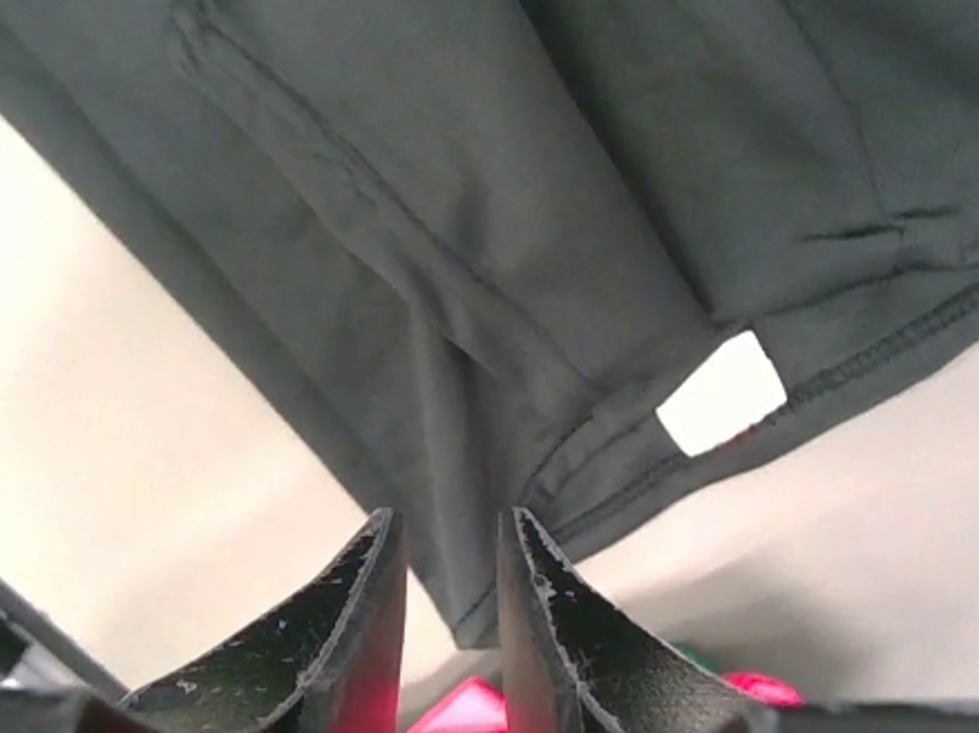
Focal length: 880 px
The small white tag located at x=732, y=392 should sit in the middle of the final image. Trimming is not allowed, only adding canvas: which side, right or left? right
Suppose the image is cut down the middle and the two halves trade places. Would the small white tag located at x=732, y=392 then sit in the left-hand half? yes
